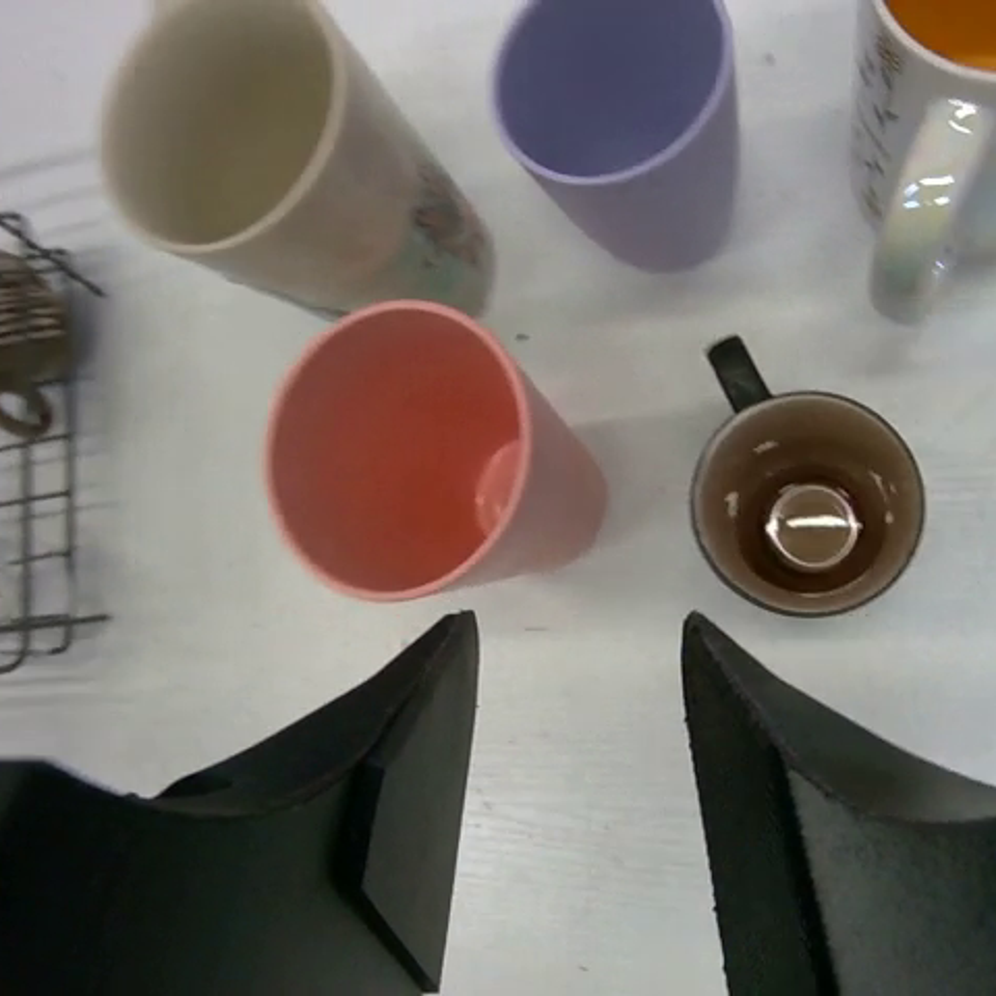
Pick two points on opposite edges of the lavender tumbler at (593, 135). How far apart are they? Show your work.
Physical size: about 7.4 cm
Endpoints: (503, 135), (737, 135)
Apparent size = 737 - 503 = 234 px
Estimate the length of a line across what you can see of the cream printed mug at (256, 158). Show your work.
Physical size: about 10.7 cm
Endpoints: (102, 158), (434, 158)
Apparent size = 434 - 102 = 332 px
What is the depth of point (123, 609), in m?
0.407
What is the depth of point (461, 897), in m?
0.342
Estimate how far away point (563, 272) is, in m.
0.357
